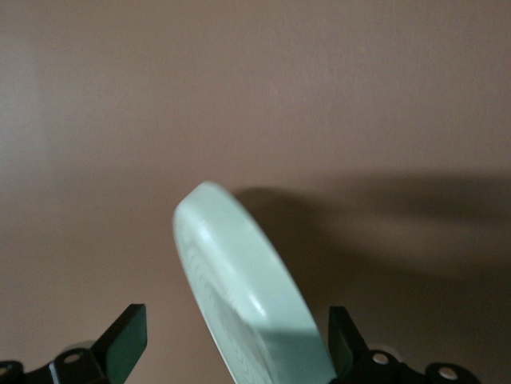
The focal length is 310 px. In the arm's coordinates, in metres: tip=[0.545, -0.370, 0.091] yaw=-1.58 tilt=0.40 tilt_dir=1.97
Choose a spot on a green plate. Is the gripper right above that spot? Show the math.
Green plate: pixel (247, 295)
Where the gripper would land: (238, 312)
Offset right in the image ≈ 0.018 m
Offset up in the image ≈ 0.029 m
Image right, in the arm's axes = (cos(yaw), sin(yaw)) = (cos(-1.58), sin(-1.58)) = (-0.009, -1.000)
Image up, in the arm's axes = (-sin(yaw), cos(yaw)) = (1.000, -0.009)
Move = offset right × image right + offset up × image up = 0.018 × (-0.009, -1.000) + 0.029 × (1.000, -0.009) = (0.029, -0.018) m
Target = tip + move = (0.545, -0.370) + (0.029, -0.018) = (0.574, -0.388) m
Length of the move = √(0.029² + (-0.018)²) = 0.034 m
Lined up (within 0.02 m)? 0.034 ≥ 0.02, so no
